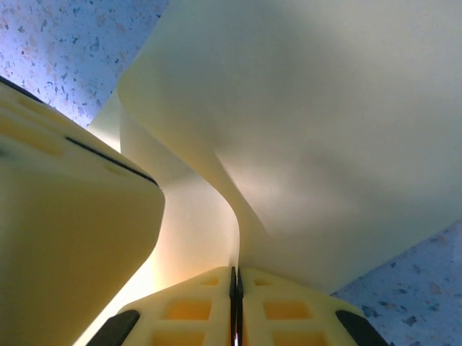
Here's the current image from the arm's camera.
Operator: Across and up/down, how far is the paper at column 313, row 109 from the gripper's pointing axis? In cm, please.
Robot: right by 2.0 cm and up by 5.5 cm
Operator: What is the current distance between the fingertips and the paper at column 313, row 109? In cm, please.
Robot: about 5.9 cm
